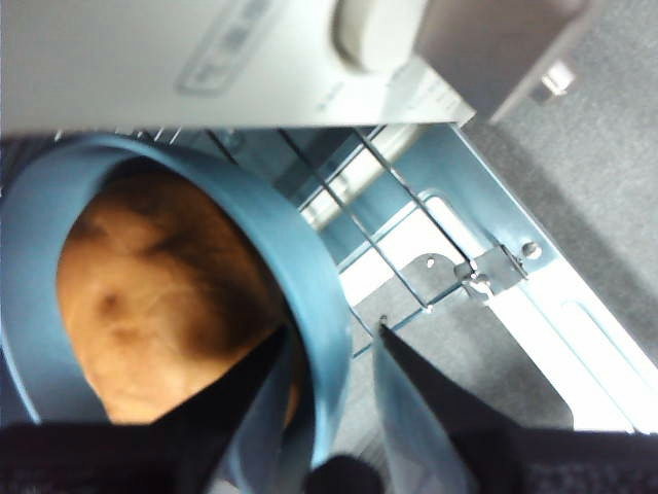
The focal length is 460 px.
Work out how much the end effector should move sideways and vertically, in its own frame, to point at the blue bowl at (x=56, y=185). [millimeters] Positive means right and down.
[-82, -39]

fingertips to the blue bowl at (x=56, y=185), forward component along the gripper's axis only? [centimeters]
1.9

